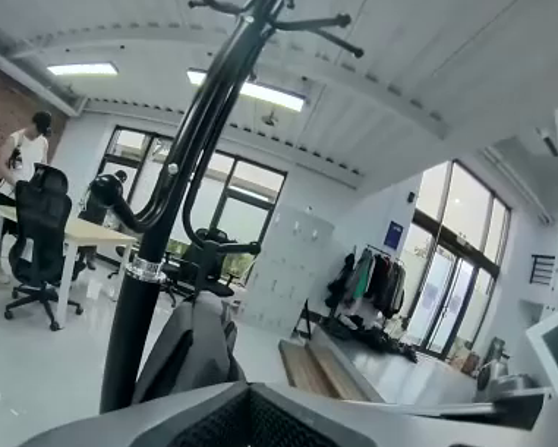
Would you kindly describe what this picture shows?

It shows a tilted view of a bright office-like room with a black pole with hooks in front, desks and office chairs on the left, clothes hanging on a rack, and large dark-framed windows.

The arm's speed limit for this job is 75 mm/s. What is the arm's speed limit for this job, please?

75 mm/s

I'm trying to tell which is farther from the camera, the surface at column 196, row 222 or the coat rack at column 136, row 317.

surface at column 196, row 222

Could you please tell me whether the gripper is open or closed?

I can't tell from this view.

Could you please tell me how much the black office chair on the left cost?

I can't tell that from the photo.

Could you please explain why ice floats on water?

Ice floats because it is less dense than liquid water.

